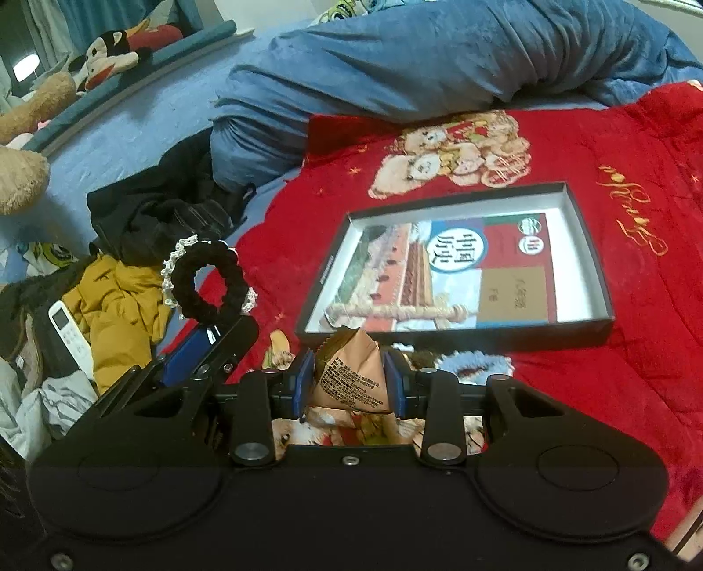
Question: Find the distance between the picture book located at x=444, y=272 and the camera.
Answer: 37.4 centimetres

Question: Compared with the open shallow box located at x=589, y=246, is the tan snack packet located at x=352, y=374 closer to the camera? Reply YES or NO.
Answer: YES

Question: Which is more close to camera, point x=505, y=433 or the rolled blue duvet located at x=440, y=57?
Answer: point x=505, y=433

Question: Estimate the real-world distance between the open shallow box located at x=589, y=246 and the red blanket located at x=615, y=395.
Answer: 16.0 centimetres

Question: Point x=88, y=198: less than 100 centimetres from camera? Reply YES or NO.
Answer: YES

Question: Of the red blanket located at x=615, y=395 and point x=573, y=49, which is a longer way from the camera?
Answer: point x=573, y=49

